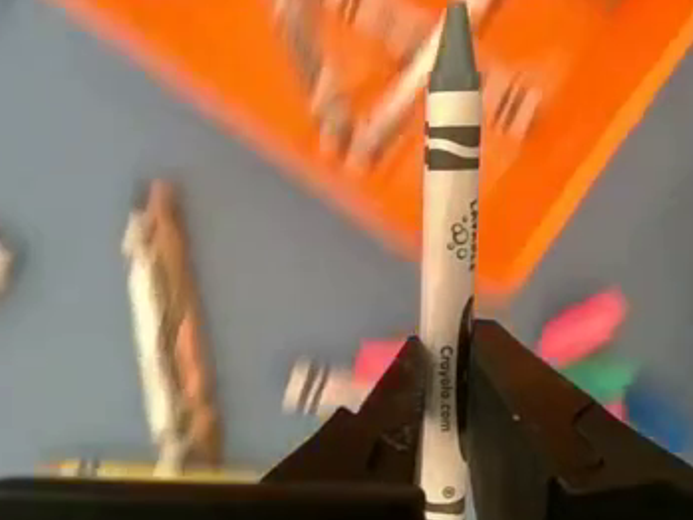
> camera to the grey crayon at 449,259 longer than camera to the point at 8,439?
No
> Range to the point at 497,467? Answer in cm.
7.0 cm
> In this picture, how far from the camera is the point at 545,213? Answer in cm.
14.9 cm
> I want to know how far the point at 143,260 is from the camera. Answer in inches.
8.1 in
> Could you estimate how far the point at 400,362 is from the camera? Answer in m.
0.088 m
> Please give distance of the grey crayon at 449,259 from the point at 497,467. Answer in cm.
3.2 cm
